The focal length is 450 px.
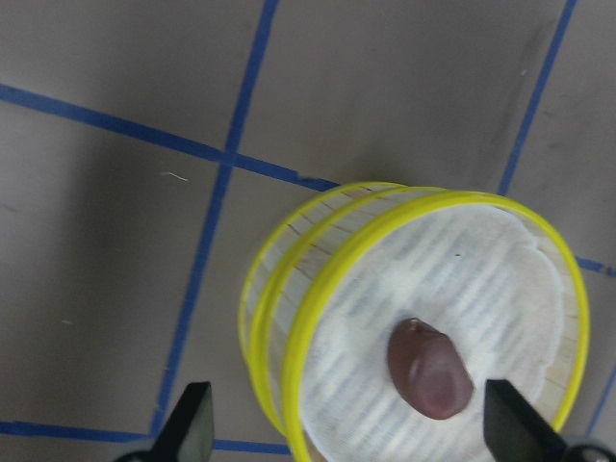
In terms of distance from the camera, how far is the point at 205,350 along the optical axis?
37.9cm

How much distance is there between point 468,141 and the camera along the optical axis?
393mm

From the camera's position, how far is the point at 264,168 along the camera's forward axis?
36.1cm

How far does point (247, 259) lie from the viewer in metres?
0.372

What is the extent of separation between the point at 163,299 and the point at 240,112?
0.538ft

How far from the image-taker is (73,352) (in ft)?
1.172

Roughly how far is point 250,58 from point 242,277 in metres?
0.176

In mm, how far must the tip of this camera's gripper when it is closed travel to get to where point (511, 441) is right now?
56

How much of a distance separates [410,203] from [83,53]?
25.6 centimetres

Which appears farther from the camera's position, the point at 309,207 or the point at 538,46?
the point at 538,46

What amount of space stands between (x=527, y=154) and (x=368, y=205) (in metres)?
0.205

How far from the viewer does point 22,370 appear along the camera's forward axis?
352 mm

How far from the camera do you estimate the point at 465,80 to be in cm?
38.3

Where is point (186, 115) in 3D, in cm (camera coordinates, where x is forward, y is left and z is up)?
(34.2, 9.7, 8.8)

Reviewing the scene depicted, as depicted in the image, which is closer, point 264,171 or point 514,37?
point 264,171

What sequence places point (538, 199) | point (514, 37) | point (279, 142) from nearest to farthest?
point (279, 142)
point (514, 37)
point (538, 199)

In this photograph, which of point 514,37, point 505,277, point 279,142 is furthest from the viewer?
point 514,37

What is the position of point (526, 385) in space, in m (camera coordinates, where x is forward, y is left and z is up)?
(0.348, -0.168, -0.122)

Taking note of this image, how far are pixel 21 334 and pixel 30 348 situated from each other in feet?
0.044

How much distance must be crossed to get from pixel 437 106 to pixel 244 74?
164 millimetres

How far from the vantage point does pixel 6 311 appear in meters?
0.342

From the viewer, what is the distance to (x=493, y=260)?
1.084 feet

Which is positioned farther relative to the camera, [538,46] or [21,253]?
[538,46]

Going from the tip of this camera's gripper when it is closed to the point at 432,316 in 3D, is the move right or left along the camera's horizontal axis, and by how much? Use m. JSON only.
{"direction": "right", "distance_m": 0.077}

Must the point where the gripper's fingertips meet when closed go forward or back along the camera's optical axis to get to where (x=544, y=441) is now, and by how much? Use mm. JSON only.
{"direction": "back", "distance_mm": 49}

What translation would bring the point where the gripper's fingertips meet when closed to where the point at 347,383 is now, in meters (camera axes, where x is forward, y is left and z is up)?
(0.163, -0.014, -0.053)

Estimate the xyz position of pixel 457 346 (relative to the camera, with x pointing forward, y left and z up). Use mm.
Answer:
(332, -108, -86)
